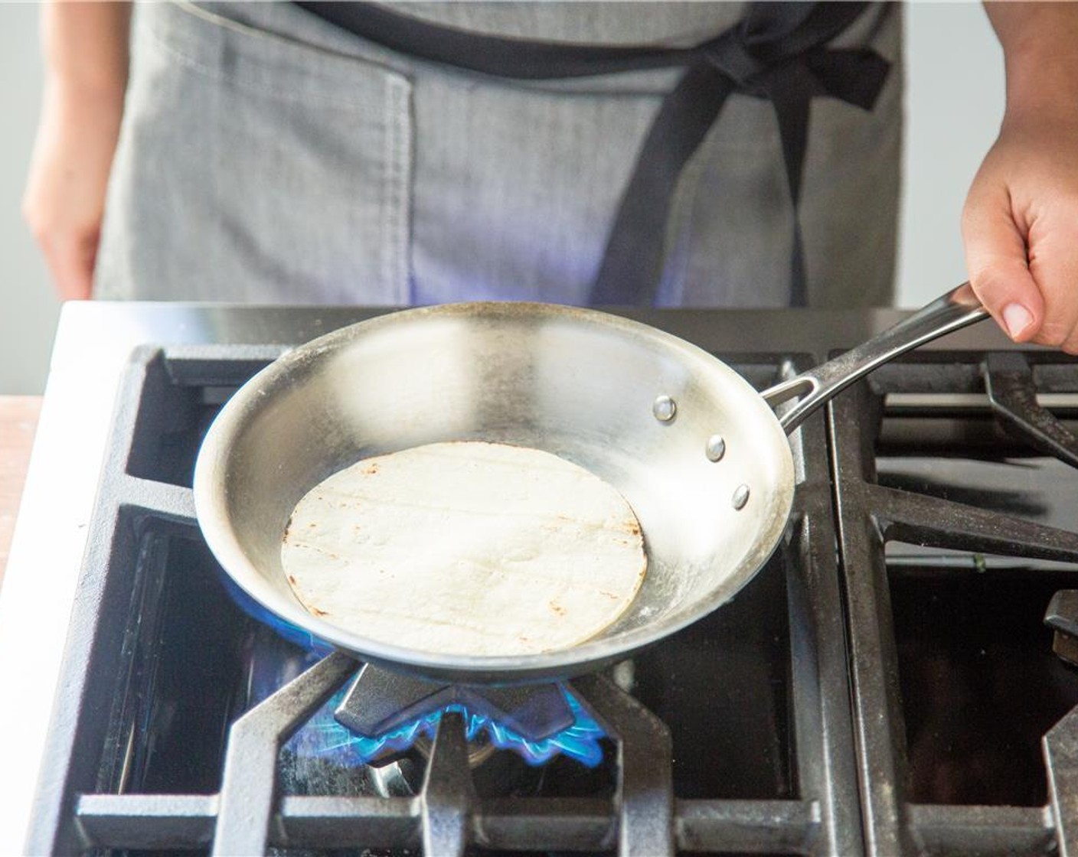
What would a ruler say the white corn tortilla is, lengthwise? about 0.152 metres
